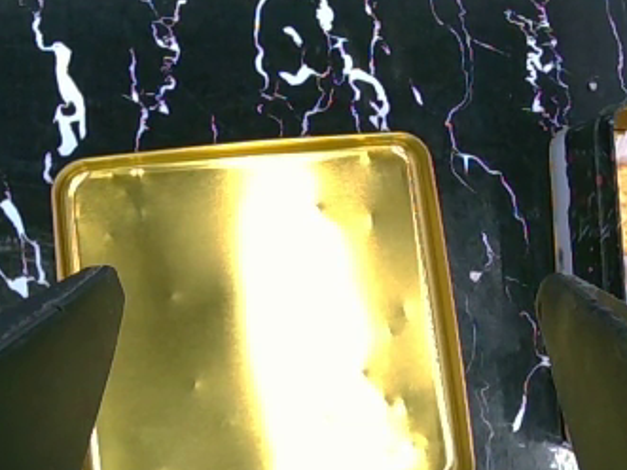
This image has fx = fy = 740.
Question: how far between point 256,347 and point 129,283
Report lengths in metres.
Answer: 0.064

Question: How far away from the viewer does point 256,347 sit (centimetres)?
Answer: 34.3

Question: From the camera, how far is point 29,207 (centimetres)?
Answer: 32.9

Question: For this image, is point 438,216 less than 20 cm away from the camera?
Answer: no

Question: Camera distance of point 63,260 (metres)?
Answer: 0.326

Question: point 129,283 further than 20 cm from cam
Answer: yes

